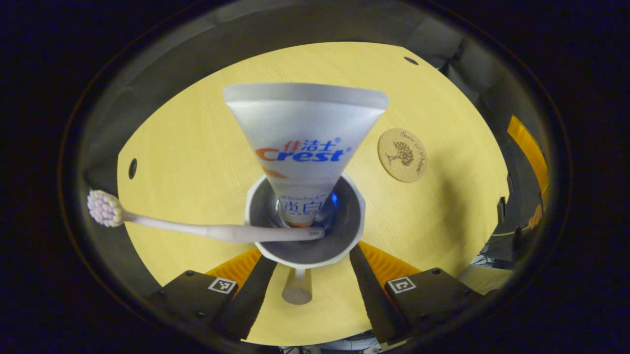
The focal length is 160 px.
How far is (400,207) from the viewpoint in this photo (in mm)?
194

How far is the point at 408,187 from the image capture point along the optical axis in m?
0.200

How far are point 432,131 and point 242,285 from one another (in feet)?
1.182

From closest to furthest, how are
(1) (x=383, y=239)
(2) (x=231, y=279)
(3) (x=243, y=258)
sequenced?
(2) (x=231, y=279) → (3) (x=243, y=258) → (1) (x=383, y=239)

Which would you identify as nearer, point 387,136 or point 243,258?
point 243,258

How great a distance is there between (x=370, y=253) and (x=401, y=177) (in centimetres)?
14.2

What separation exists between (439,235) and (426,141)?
7.52 inches

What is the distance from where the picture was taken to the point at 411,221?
0.190 metres

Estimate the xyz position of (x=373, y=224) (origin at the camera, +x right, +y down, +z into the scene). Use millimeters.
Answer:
(78, 70, 187)

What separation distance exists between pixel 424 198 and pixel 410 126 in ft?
0.465

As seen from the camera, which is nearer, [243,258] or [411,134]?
[243,258]

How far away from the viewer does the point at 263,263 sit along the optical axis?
96 mm

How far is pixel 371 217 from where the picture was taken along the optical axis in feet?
0.621

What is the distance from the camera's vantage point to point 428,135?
0.222 m

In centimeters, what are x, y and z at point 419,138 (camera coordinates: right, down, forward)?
(18.0, -7.7, 21.7)

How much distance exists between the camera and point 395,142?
0.694ft

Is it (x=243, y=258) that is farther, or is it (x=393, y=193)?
(x=393, y=193)

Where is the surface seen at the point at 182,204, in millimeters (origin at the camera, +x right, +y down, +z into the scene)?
(-213, 48, 179)

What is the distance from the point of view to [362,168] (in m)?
0.202

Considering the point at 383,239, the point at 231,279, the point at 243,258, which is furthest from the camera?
the point at 383,239

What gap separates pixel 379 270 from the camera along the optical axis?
0.080m

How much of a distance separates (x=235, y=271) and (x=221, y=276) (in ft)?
0.039

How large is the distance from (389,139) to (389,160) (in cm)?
3.8
